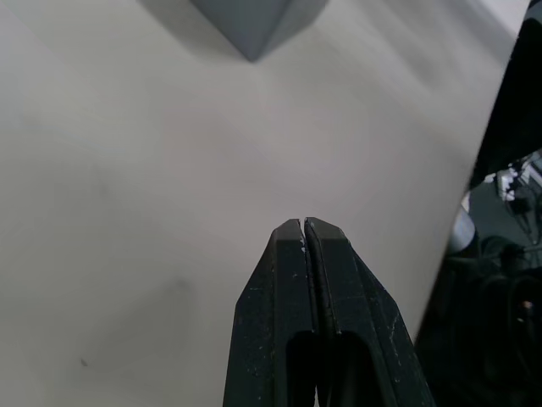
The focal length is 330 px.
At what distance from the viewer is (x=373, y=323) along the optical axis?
0.195 feet

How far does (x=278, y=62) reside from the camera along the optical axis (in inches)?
8.09

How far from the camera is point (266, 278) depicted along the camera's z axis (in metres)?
0.07

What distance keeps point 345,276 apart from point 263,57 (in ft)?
0.55

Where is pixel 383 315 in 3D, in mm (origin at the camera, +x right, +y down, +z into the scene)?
(21, 21, 62)

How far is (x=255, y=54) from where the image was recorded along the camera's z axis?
0.626ft

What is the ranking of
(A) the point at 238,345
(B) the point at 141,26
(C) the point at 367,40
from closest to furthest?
(A) the point at 238,345 → (B) the point at 141,26 → (C) the point at 367,40

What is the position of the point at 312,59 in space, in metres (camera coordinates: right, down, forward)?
(0.028, -0.094, 0.219)

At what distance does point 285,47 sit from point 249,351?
200mm

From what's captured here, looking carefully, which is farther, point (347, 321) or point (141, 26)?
point (141, 26)

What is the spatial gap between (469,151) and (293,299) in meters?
0.26

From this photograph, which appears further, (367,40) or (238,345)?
(367,40)

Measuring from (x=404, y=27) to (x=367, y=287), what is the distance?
306 millimetres

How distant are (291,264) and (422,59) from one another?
0.29 meters

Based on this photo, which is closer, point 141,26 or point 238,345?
point 238,345

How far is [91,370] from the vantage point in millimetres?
100

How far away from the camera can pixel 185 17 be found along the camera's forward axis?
0.619 feet

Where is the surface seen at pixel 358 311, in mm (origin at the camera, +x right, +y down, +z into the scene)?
(16, 20, 61)

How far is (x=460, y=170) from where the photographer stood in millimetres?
247

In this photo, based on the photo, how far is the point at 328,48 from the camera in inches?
9.08

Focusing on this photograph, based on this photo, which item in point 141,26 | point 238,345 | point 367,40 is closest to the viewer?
point 238,345

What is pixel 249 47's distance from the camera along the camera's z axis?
0.625 ft
